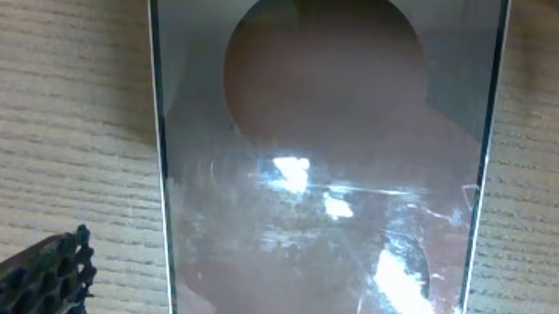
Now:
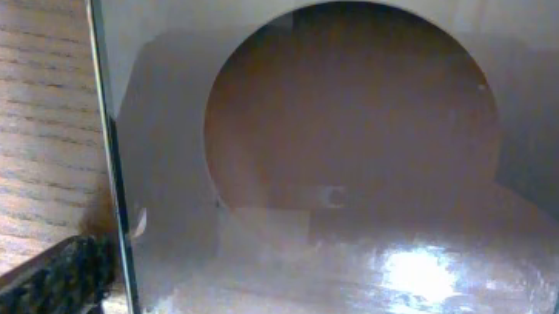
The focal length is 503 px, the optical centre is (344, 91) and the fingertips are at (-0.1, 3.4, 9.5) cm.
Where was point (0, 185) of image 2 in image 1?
[66, 123]
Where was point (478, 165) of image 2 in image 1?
[415, 97]
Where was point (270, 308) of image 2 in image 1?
[269, 210]
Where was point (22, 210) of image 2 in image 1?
[81, 143]
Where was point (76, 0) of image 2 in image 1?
out of view
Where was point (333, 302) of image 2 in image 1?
[315, 203]
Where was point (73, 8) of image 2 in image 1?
out of view
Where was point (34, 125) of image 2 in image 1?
[96, 76]
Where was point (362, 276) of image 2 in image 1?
[335, 182]
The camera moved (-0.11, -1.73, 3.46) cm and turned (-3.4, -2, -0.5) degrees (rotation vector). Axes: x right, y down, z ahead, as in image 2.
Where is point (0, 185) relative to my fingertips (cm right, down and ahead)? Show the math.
Same point in image 1: (66, 123)
Lens distortion: small
Without the rotation = (66, 123) rotated by (3.4, 2, 0.5) degrees = (89, 90)
Shift in y = 90 - 185 = -95 px
Pixels from centre = 90 - 91 = -1 px
Depth = (focal length * move down - pixels from centre * move ahead) / shift = (503 * (-1.73) - (-1) * 3.46) / (-95) = (-870.19 - (-3.46)) / (-95) = -866.73 / (-95) = 9.1 cm
Right of the camera = (x - centre x) * depth / focal length = (0 - 344) * 9.1 / 503 = -6.2 cm
Down from the camera = (y - centre y) * depth / focal length = (185 - 91) * 9.1 / 503 = 1.7 cm
Offset = (right, down, depth) - fingertips = (-6.2, 1.7, 9.1) - (-0.1, 3.4, 9.5) = (-6.1, -1.7, -0.4) cm
Is that point where the fingertips would close? no
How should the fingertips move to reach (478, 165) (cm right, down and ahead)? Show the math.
Same point in image 1: (415, 97)
Lens distortion: small
Without the rotation = (415, 97) rotated by (3.4, 2, 0.5) degrees = (433, 68)
Shift in y = 68 - 165 = -97 px
Pixels from centre = 68 - 91 = -23 px
Depth = (focal length * move down - pixels from centre * move ahead) / shift = (503 * (-1.73) - (-23) * 3.46) / (-97) = (-870.19 - (-79.58)) / (-97) = -790.61 / (-97) = 8.2 cm
Right of the camera = (x - centre x) * depth / focal length = (478 - 344) * 8.2 / 503 = 2.2 cm
Down from the camera = (y - centre y) * depth / focal length = (165 - 91) * 8.2 / 503 = 1.2 cm
Offset = (right, down, depth) - fingertips = (2.2, 1.2, 8.2) - (-0.1, 3.4, 9.5) = (2.3, -2.2, -1.3) cm
Is that point where the fingertips would close? no
